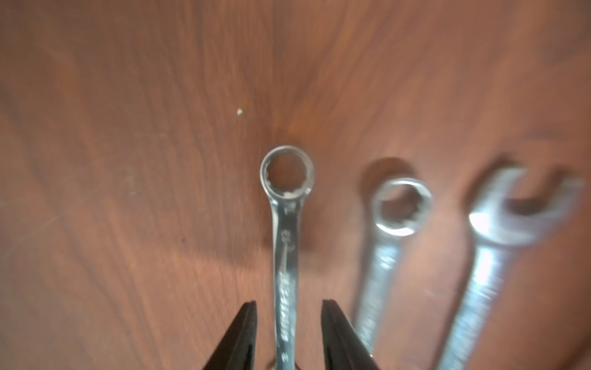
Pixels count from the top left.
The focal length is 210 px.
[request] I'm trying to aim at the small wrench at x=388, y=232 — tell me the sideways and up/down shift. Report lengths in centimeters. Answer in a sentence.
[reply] The offset is 4.2 cm to the right and 3.1 cm up.
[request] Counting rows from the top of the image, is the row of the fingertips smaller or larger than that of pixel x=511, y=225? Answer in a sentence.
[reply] The row number is larger for the fingertips.
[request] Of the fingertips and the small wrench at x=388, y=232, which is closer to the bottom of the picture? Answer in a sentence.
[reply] The fingertips are closer to the bottom edge than the small wrench at x=388, y=232.
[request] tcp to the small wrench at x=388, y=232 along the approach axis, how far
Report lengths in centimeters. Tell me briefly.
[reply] Estimated 1.0 cm.
